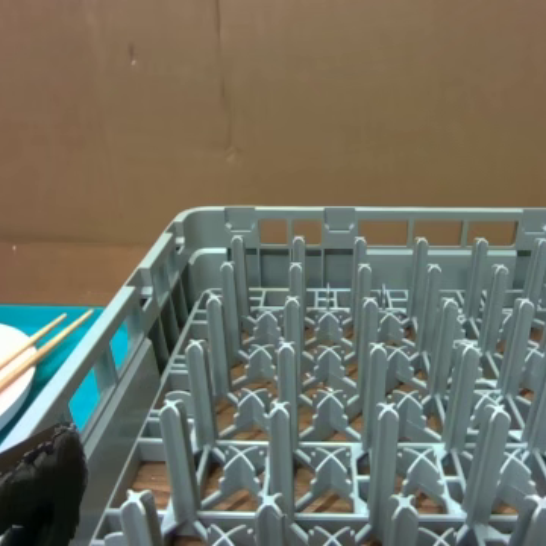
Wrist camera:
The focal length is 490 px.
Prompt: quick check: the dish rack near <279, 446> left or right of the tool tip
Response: left

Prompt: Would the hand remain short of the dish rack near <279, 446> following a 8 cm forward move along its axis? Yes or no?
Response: yes

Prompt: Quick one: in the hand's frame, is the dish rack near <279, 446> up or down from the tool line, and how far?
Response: 10.7 cm down

